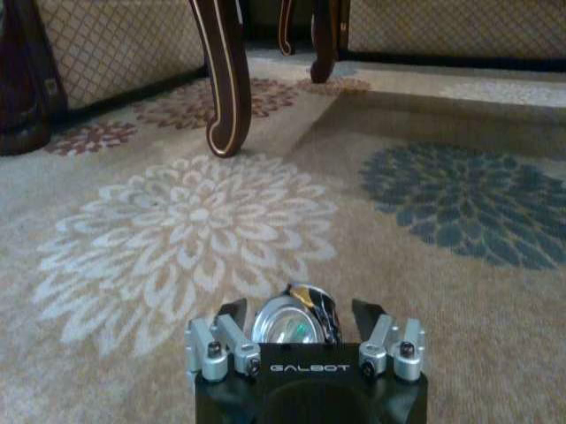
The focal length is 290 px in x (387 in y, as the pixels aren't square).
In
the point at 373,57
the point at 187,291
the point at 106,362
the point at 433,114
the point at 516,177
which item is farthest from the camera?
the point at 373,57

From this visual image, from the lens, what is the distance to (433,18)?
1.43m

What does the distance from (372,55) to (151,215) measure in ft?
4.84

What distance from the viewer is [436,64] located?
4.854 feet

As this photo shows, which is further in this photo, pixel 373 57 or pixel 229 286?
pixel 373 57

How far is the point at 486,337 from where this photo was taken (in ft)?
0.95

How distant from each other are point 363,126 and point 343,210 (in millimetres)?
374

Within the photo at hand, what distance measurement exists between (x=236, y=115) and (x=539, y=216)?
0.55 m

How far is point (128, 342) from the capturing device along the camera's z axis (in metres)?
0.30

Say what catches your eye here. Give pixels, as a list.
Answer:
- metal can (296,320)

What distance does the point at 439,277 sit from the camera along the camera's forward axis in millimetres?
354

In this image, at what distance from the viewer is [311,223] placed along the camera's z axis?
449 mm

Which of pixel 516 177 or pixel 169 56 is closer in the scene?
pixel 516 177

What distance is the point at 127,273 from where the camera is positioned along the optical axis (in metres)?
0.38

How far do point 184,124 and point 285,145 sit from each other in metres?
0.34

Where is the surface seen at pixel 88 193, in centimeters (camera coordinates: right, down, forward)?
(-37.5, -3.2, 54.3)

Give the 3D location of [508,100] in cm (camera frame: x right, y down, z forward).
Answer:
(72.8, -28.5, 92.4)

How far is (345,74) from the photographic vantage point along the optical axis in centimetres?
133.1
